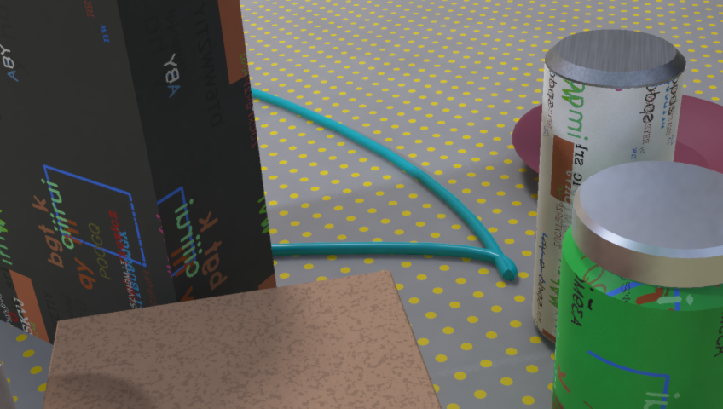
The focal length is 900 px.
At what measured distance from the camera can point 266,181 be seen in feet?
1.806

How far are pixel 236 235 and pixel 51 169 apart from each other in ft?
0.253

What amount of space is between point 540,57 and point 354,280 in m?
0.402

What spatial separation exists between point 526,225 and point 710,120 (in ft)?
0.506

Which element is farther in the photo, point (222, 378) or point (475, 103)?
point (475, 103)

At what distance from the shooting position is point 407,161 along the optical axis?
0.550 metres

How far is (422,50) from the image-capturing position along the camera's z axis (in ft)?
2.380

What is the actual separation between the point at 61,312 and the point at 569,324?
226 mm

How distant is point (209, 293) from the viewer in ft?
1.190

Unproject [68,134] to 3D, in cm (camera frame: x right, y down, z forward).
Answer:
(-10.9, -2.6, 33.6)

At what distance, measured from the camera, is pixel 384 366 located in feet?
1.006

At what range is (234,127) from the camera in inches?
13.82

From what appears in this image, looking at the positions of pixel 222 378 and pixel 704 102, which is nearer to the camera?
pixel 222 378

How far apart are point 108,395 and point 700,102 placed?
41.9 centimetres

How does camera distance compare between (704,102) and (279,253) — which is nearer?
(279,253)

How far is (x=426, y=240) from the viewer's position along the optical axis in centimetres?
48.4

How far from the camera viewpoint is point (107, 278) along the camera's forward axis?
368 mm

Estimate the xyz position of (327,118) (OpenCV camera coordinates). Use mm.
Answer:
(-23, -59, 610)

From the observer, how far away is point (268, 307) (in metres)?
0.340

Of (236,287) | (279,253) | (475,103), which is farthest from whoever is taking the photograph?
(475,103)

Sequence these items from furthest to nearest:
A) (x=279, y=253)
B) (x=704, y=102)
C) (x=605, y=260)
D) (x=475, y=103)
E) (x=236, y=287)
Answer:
(x=475, y=103) → (x=704, y=102) → (x=279, y=253) → (x=236, y=287) → (x=605, y=260)

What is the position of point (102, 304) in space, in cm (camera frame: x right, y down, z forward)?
(-10.9, 4.2, 38.0)

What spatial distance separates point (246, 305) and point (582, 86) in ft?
0.493
